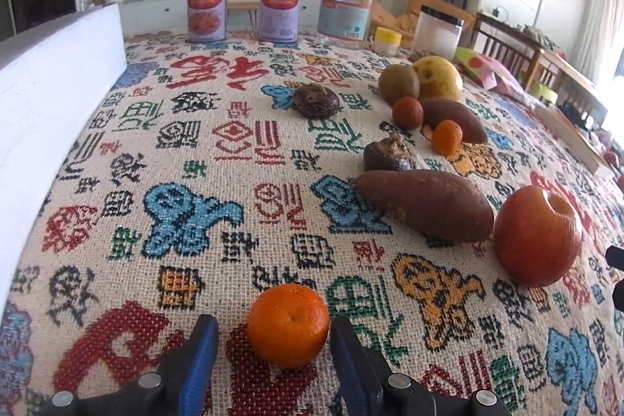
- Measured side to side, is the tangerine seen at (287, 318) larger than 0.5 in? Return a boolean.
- true
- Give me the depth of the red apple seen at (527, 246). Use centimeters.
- Estimated at 13.1 cm.
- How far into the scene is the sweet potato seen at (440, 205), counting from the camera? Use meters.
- It's 0.148 m away.
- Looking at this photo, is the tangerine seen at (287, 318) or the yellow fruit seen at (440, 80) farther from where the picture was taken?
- I'd go with the yellow fruit.
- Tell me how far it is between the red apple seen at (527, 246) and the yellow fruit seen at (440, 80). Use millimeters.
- The distance is about 221 mm.
